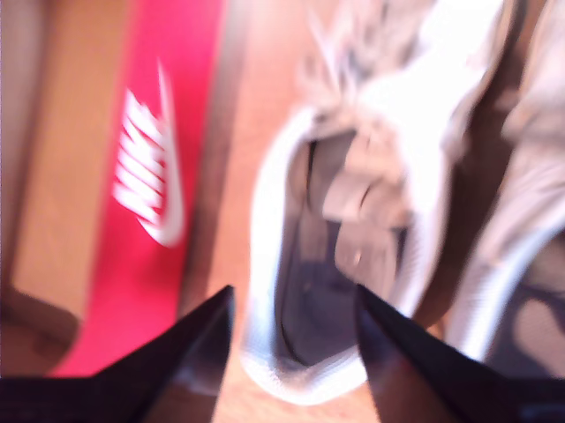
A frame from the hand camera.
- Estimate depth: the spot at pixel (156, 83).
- 10.1 inches.
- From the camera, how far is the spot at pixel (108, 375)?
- 3.0 inches.
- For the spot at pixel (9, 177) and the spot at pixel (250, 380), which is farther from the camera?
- The spot at pixel (9, 177).
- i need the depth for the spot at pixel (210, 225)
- 11.9 inches.
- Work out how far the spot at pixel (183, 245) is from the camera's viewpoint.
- 11.6 inches.
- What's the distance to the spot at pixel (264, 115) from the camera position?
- 11.5 inches.
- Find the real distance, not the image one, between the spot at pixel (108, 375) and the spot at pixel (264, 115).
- 9.5 inches.
